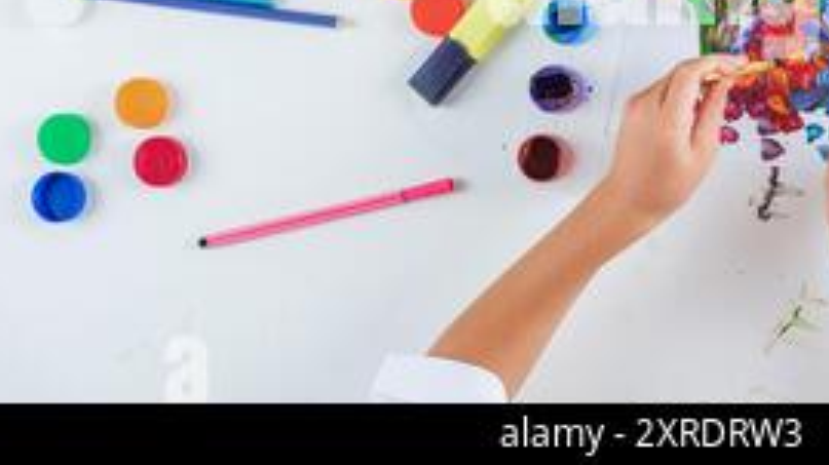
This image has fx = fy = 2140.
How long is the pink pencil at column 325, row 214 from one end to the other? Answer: My estimate is 0.17m.
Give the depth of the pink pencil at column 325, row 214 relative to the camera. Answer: It's roughly 1.36m from the lens.
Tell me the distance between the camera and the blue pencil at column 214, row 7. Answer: The depth is 1.37m.
